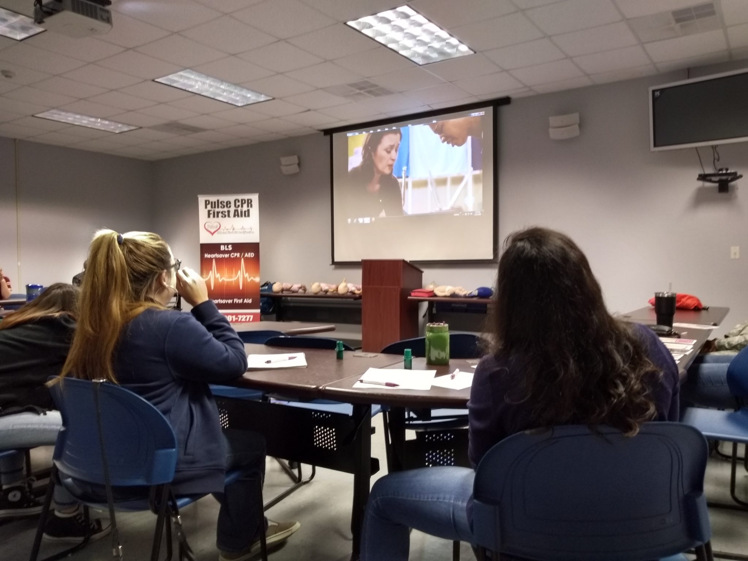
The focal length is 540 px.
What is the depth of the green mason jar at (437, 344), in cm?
193.1
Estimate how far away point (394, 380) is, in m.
1.660
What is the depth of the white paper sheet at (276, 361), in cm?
199.5
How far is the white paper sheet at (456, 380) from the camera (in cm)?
161.3
